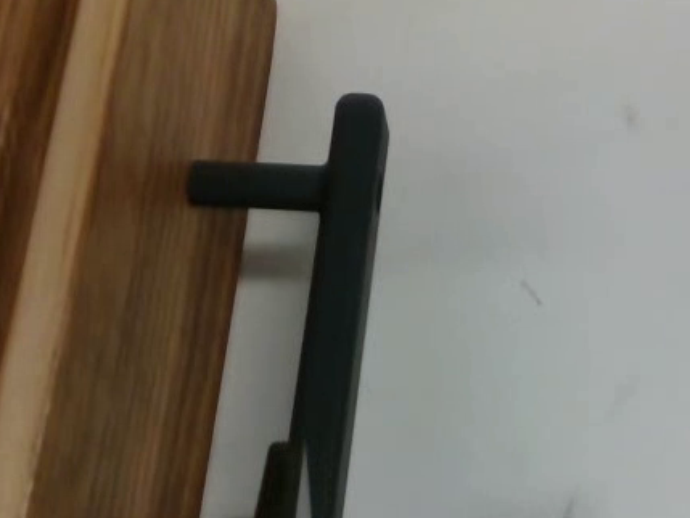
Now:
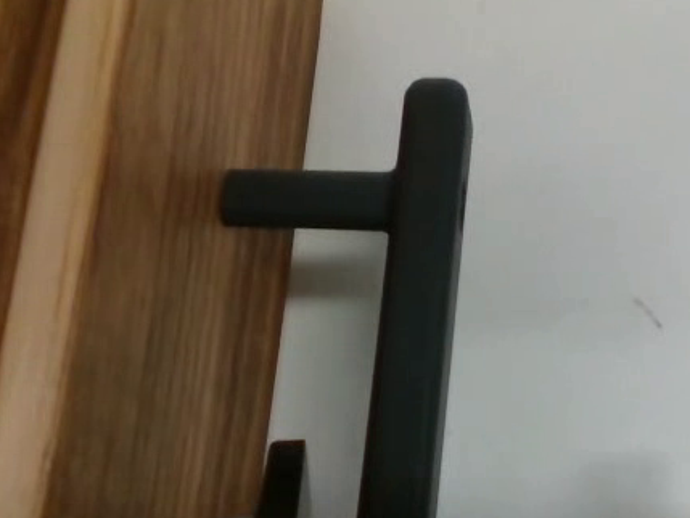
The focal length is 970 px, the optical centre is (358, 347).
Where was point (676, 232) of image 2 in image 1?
[557, 229]
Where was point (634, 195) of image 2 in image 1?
[525, 199]
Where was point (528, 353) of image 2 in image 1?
[435, 324]
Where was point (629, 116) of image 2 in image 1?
[523, 135]
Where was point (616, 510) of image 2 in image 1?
[501, 451]
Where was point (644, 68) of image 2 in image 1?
[536, 97]
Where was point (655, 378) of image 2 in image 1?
[536, 346]
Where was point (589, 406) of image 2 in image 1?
[483, 367]
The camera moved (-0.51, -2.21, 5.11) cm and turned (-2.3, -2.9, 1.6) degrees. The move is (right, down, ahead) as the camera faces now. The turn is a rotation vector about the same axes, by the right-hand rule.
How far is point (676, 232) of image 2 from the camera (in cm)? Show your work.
Same point in image 1: (557, 229)
Lens distortion: small
With the camera's turn undone = (557, 229) rotated by (2.3, 2.9, -1.6) degrees = (606, 181)
Shift in x = 606 - 676 = -70 px
Pixels from centre = 606 - 358 = 248 px
Depth = (focal length × move right - pixels from centre × move ahead) / shift = (970 × (-0.51) - 248 × 5.11) / (-70) = (-494.7 - 1267.28) / (-70) = -1761.98 / (-70) = 25.2 cm
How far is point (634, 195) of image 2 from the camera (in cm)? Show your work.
Same point in image 1: (525, 199)
Lens distortion: small
With the camera's turn undone = (525, 199) rotated by (2.3, 2.9, -1.6) degrees = (573, 152)
Shift in x = 573 - 634 = -61 px
Pixels from centre = 573 - 358 = 215 px
Depth = (focal length × move right - pixels from centre × move ahead) / shift = (970 × (-0.51) - 215 × 5.11) / (-61) = (-494.7 - 1098.65) / (-61) = -1593.35 / (-61) = 26.1 cm
